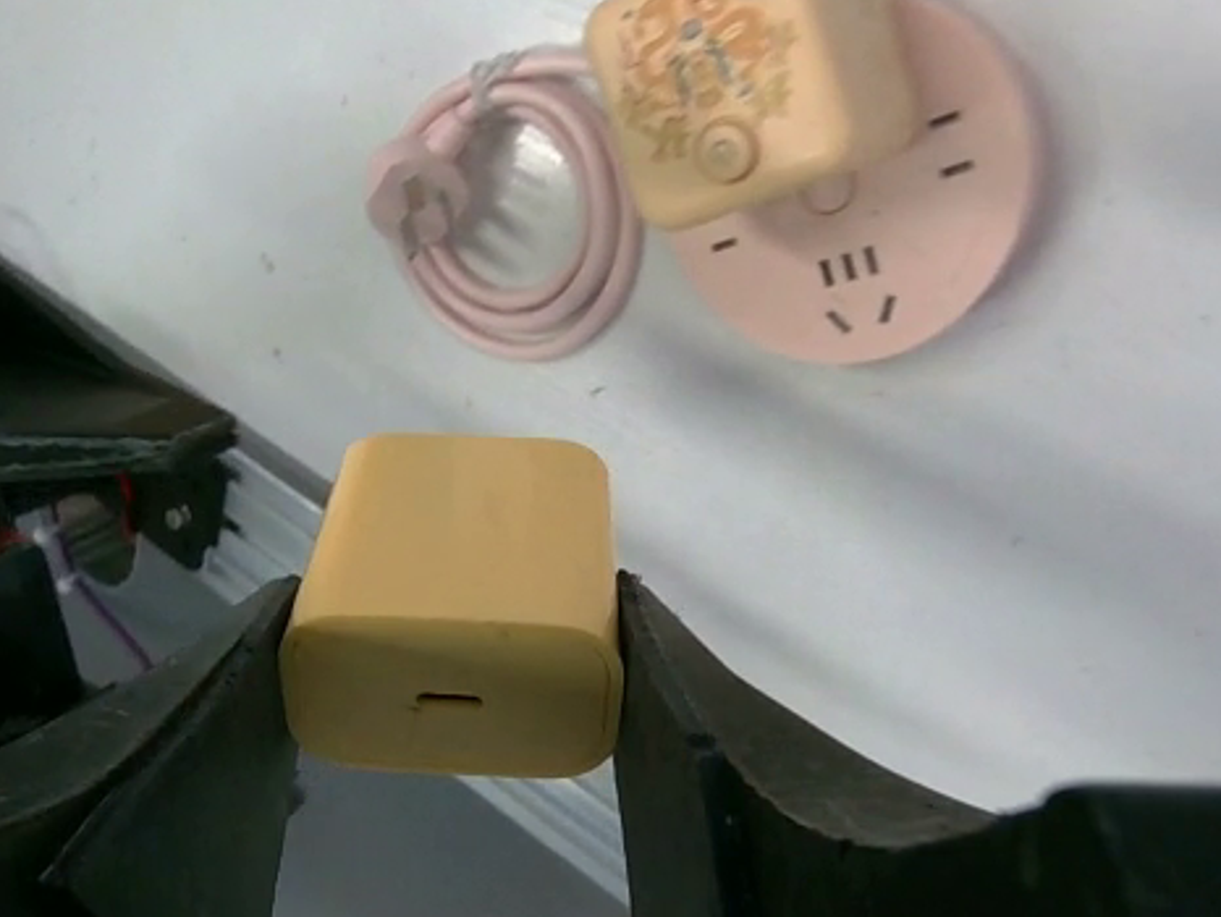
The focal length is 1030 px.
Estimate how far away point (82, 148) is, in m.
0.493
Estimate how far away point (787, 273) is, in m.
0.295
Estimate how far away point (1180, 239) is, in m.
0.264
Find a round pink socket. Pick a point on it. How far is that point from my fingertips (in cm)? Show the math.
Where the fingertips would meet: pixel (455, 602), depth ≈ 14.9 cm
Round pink socket: pixel (847, 271), depth ≈ 28.5 cm
Forward = object depth - fingertip depth = 28.5 - 14.9 = 13.6 cm
Right of the fingertips ≈ 10.4 cm
Down from the fingertips ≈ -7.5 cm
Total distance = sqrt(forward^2 + right^2 + down^2) = sqrt(13.6^2 + 10.4^2 + (-7.5)^2) = 18.7 cm
